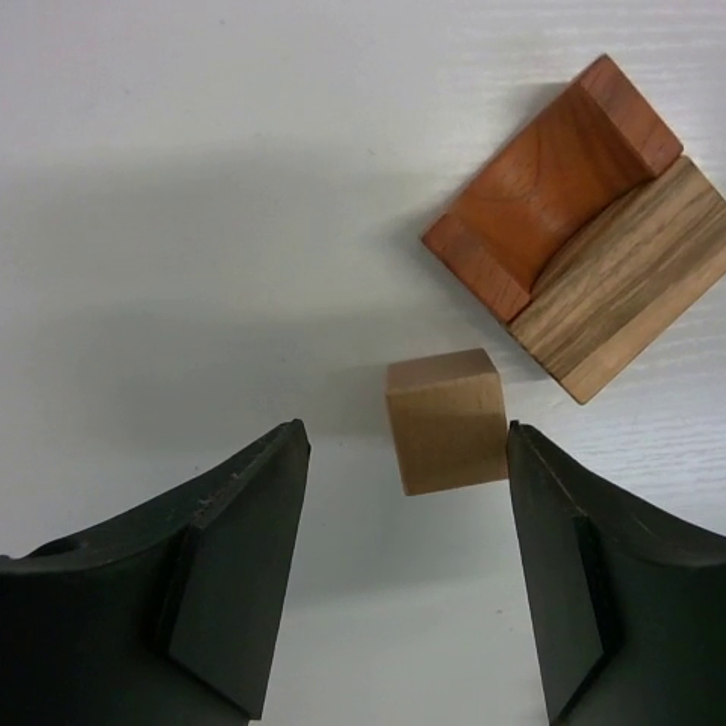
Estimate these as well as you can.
To slide the pale tan cube at (446, 421) toward the striped block at (637, 280), which way do I push it, right or left, from the camera's view?
right
Which direction, left or right, do you sweep the arch at (555, 189) to get it closer to the gripper, as the camera sees it?
left
To crop the arch at (555, 189) out of the photo while keeping the pale tan cube at (446, 421), which edge should you trim from: bottom or top?
top
If I put my fingers on the left side of the striped block at (637, 280), from the camera's view, are they between the striped block at (637, 280) and the pale tan cube at (446, 421)?
yes
